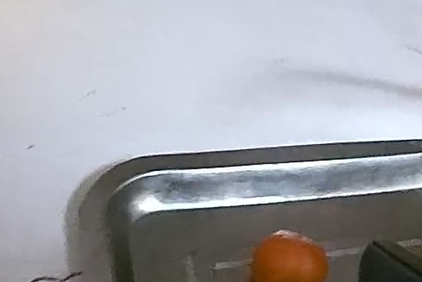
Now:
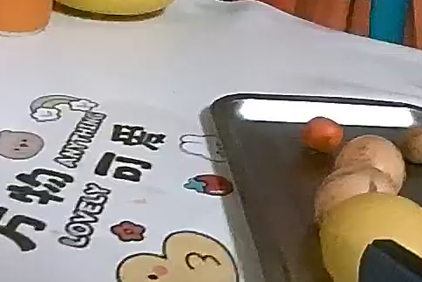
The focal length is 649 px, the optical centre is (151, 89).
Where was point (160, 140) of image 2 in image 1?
out of view
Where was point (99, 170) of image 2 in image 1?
out of view
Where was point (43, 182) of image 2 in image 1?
out of view
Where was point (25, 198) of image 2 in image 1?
out of view
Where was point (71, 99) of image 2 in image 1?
out of view
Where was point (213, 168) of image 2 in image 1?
out of view
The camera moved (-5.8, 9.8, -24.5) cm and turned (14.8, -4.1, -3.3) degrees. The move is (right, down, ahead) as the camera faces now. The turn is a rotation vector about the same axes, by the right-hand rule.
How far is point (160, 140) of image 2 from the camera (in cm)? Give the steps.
Same point in image 1: out of view, so can't triangulate
Depth by eye ≈ 44.6 cm
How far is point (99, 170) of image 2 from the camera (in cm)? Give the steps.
Same point in image 1: out of view, so can't triangulate
Depth by eye ≈ 39.6 cm
